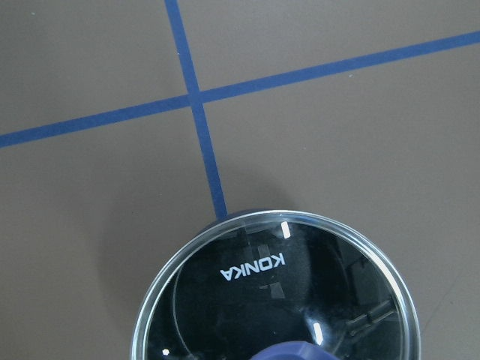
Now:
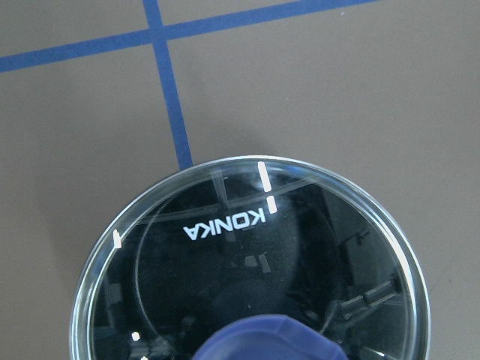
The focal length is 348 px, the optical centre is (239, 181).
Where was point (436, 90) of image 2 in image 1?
[433, 137]
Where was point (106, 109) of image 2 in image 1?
[152, 161]
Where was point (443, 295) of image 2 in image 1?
[446, 316]
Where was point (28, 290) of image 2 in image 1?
[87, 317]
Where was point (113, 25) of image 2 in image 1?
[158, 92]
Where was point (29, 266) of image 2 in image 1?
[88, 296]
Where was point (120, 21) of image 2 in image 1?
[164, 88]
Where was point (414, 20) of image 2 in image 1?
[412, 79]
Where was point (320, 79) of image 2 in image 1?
[333, 131]
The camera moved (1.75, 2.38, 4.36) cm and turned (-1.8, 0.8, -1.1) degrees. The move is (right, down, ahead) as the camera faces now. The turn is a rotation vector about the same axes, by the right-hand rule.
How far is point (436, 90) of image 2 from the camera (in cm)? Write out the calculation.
In image 1: (433, 137)
Lens distortion: small
Corrected for the turn = (433, 137) rotated by (1.8, -0.8, 1.1) degrees = (428, 130)
Shift in y = 130 − 90 = 40 px
Pixels from centre = 130 − 181 = -51 px
Depth = (focal length × move down − pixels from centre × move ahead) ÷ shift = (348 × 2.38 − (-51) × 4.36) ÷ 40 = (828.24 − (-222.36)) ÷ 40 = 1050.6 ÷ 40 = 26.3 cm
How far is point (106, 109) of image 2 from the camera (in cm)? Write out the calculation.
In image 1: (152, 161)
Lens distortion: small
Corrected for the turn = (152, 161) rotated by (1.8, -0.8, 1.1) degrees = (147, 148)
Shift in x = 147 − 106 = 41 px
Pixels from centre = 147 − 239 = -92 px
Depth = (focal length × move right − pixels from centre × move ahead) ÷ shift = (348 × 1.75 − (-92) × 4.36) ÷ 41 = (609 − (-401.12)) ÷ 41 = 1010.12 ÷ 41 = 24.6 cm
